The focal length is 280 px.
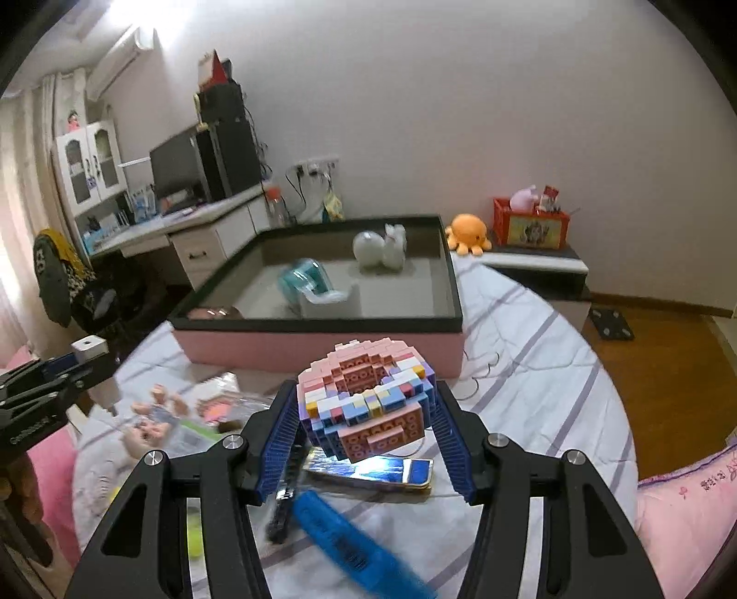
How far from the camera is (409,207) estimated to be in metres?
1.282

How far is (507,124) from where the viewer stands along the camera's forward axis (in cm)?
91.9

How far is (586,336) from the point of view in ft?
3.581

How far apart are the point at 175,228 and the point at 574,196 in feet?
6.083

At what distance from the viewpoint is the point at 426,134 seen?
1.051 metres

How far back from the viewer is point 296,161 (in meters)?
1.253

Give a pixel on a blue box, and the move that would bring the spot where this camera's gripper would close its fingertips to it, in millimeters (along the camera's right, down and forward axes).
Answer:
[373,472], offset (6, 56, 21)

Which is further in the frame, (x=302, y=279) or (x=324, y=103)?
(x=324, y=103)

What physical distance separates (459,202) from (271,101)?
1.066m

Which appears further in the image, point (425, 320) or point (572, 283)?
point (572, 283)

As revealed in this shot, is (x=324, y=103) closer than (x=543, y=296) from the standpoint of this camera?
No

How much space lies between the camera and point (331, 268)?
0.387m

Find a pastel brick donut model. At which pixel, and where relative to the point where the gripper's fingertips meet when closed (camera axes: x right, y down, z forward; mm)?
[366, 399], offset (0, -8, -36)

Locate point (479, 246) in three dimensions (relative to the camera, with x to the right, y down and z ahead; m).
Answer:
(0.457, -0.273, 1.025)

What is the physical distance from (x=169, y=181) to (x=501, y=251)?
1.811 m

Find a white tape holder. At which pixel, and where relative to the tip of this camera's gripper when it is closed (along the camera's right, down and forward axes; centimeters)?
(330, 302), offset (-2.8, -4.8, 10.2)

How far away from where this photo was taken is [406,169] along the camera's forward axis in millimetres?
1174

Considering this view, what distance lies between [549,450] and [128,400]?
394mm

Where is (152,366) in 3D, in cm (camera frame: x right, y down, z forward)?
(-25.1, 6.0, 26.9)

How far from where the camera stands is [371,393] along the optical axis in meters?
0.096
